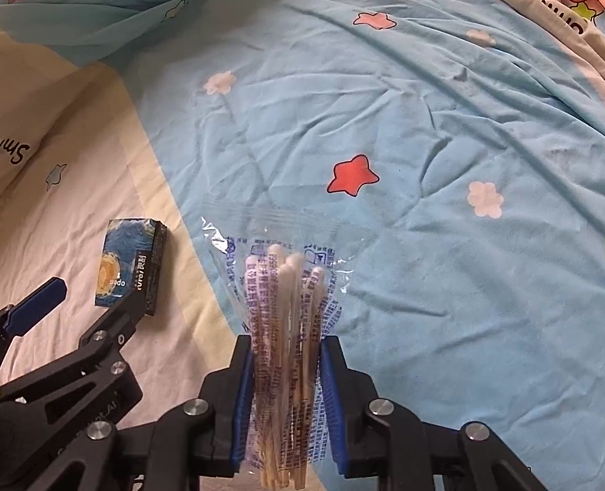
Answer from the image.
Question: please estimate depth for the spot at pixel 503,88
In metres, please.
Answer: Looking through the camera, the spot at pixel 503,88 is about 0.186 metres away.

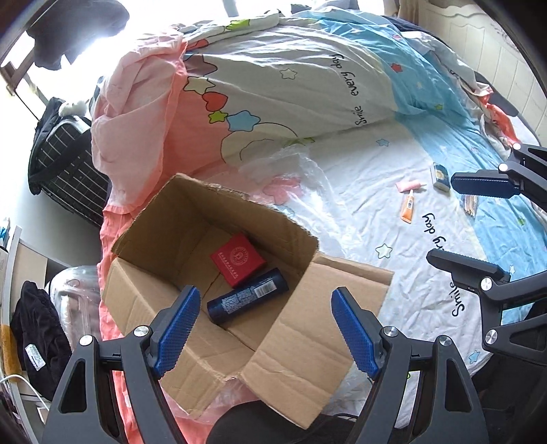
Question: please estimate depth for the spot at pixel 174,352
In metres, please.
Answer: Looking through the camera, the spot at pixel 174,352 is about 0.074 metres away.

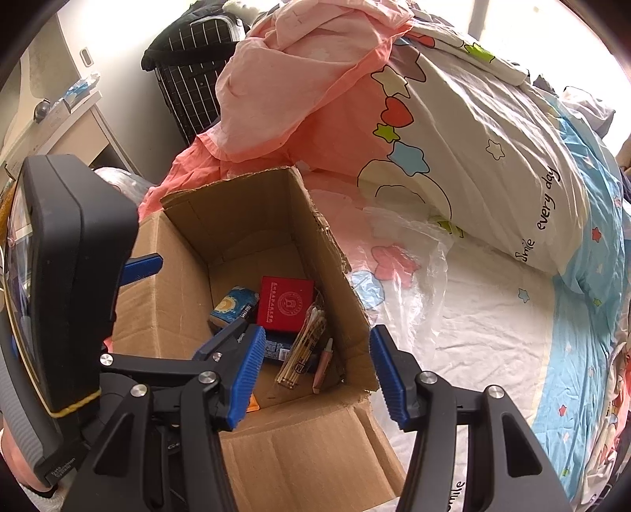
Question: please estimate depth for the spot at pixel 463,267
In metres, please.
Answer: Looking through the camera, the spot at pixel 463,267 is about 0.361 metres away.

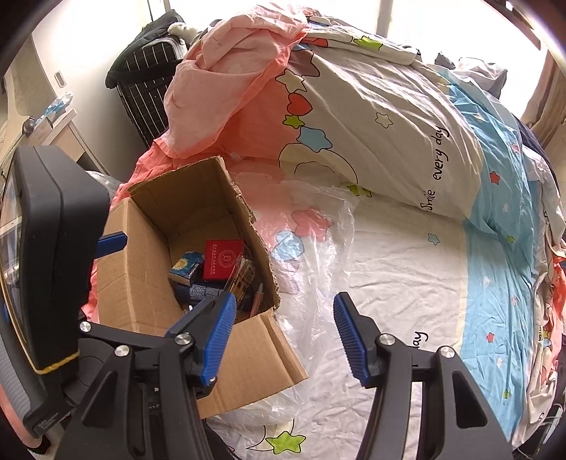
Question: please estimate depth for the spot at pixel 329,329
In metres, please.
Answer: Looking through the camera, the spot at pixel 329,329 is about 0.304 metres away.

